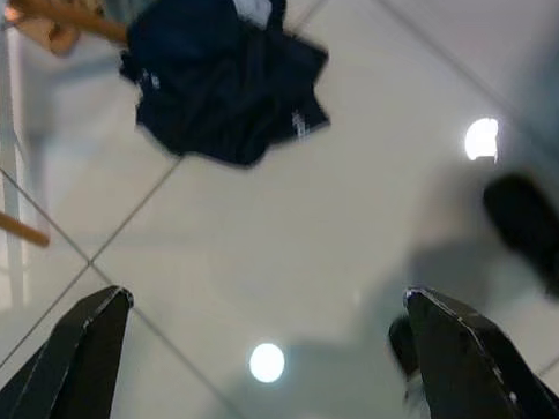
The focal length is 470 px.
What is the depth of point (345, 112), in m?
0.62
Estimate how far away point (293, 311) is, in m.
0.67
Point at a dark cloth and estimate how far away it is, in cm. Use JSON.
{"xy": [226, 84], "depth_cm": 59.4}
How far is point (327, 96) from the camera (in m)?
0.62
